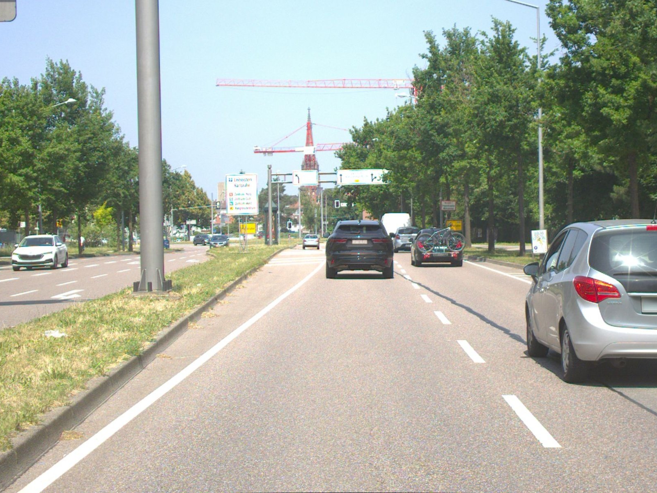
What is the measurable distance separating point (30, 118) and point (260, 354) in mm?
63197

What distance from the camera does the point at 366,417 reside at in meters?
11.2

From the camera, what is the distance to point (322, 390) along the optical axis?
1313 cm

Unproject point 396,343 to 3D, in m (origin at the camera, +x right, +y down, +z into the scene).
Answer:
(0.87, 1.24, 18.17)

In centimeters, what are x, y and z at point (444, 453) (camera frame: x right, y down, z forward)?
(78, 139, 948)

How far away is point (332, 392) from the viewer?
42.3 feet

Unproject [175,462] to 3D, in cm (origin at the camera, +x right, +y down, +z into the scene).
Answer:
(-98, 137, 898)

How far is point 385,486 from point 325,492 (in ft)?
1.34

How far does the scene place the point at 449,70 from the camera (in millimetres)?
76581

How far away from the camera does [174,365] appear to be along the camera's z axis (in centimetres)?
1518

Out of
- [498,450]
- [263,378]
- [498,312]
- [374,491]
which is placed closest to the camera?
[374,491]

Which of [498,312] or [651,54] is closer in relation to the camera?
[498,312]

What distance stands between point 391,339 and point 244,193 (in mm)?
52414

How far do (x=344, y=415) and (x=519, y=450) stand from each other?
2125mm

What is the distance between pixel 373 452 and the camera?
962cm

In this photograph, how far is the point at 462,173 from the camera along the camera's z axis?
79431mm

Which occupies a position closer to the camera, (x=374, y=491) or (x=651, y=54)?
(x=374, y=491)

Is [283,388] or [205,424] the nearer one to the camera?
[205,424]

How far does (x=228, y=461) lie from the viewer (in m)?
9.10

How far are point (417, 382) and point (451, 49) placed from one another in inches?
2547

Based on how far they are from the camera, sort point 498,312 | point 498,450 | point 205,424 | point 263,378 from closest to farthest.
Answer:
point 498,450 < point 205,424 < point 263,378 < point 498,312

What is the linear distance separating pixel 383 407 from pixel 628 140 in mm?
25270

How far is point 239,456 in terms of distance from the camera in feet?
30.5
